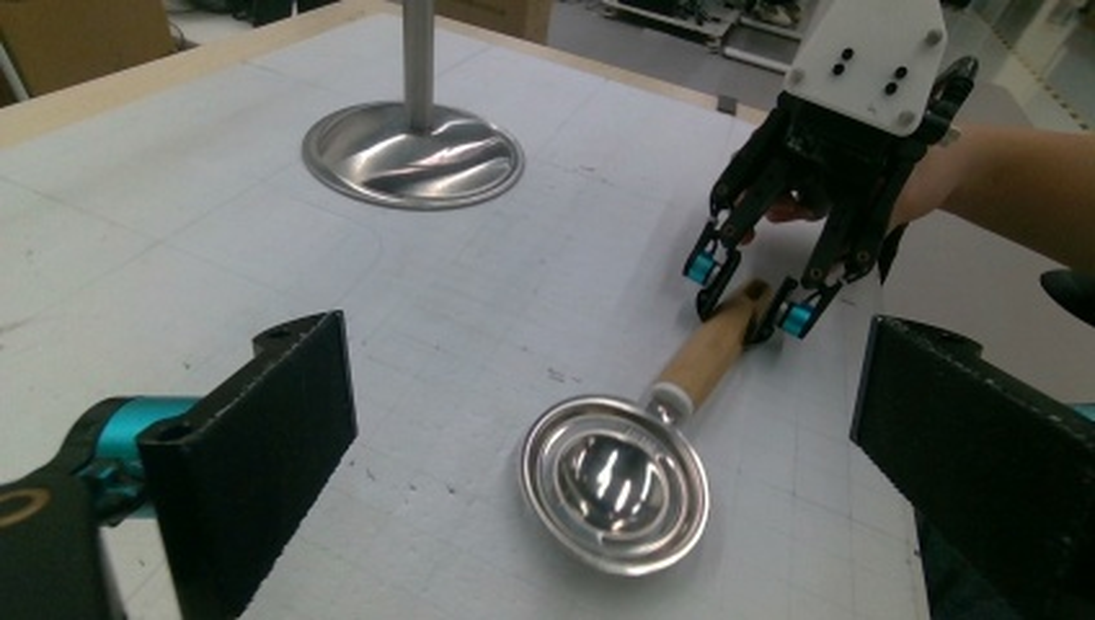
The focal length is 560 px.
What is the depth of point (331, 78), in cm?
45.4
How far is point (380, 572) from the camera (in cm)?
18.6
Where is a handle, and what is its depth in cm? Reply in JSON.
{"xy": [685, 381], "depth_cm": 24.8}
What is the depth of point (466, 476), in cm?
21.7
